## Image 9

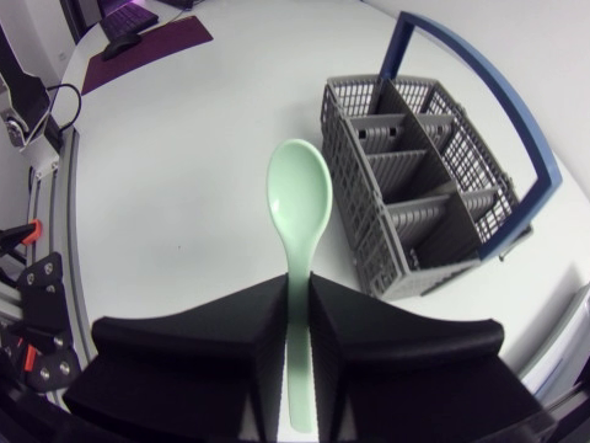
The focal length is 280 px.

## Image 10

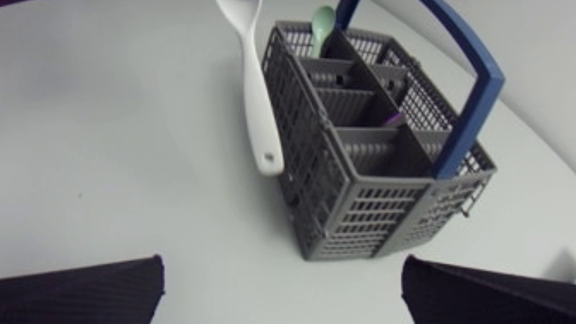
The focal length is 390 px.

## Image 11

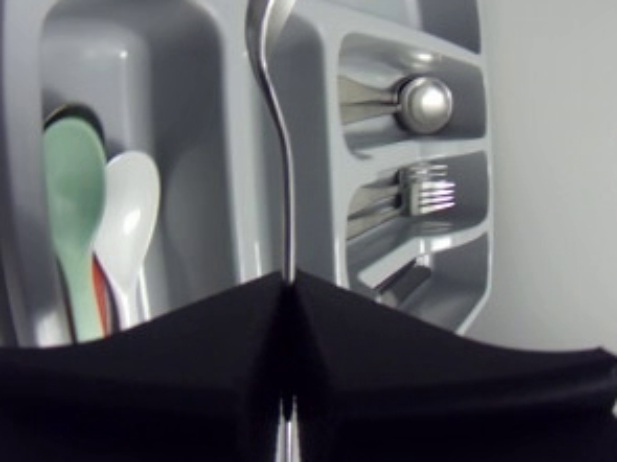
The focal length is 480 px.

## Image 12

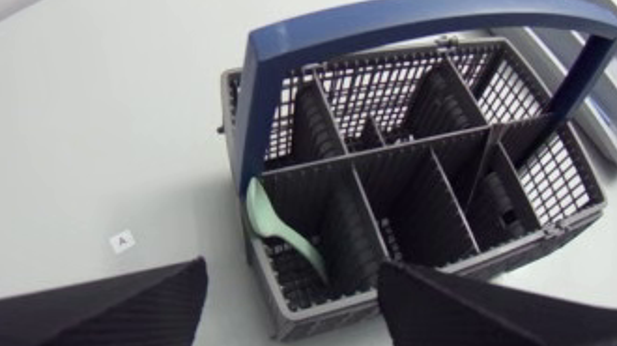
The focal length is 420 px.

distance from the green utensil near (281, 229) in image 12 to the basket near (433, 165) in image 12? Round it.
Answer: 10 cm.
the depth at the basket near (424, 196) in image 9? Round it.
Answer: 23 cm.
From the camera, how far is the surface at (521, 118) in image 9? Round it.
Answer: 11 cm.
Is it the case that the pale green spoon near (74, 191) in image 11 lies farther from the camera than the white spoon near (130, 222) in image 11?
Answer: No.
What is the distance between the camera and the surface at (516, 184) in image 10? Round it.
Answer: 50 cm.
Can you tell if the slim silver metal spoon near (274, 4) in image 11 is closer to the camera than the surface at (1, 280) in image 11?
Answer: Yes.
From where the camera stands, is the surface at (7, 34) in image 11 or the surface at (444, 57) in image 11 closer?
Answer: The surface at (7, 34) in image 11.
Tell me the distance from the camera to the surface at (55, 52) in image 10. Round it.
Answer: 46 cm.
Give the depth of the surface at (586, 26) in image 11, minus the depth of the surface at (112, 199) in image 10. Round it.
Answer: 17 cm.
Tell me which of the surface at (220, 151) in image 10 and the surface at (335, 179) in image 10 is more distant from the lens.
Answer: The surface at (220, 151) in image 10.
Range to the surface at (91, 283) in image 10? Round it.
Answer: 7 cm.
